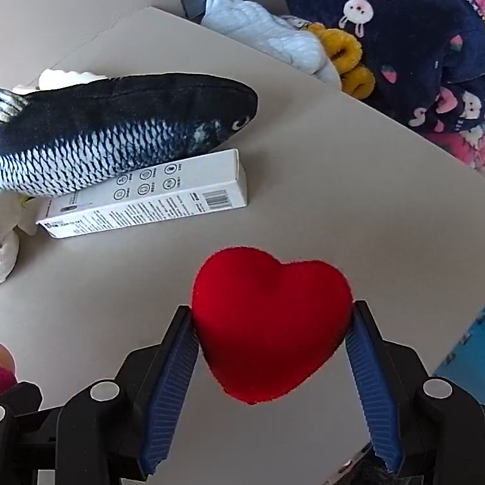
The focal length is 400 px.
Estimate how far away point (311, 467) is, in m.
0.157
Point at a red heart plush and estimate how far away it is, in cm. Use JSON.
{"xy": [270, 322], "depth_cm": 10.5}
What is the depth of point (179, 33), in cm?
38.4
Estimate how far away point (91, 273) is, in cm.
23.5
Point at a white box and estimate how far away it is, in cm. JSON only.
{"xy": [209, 183], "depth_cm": 22.3}
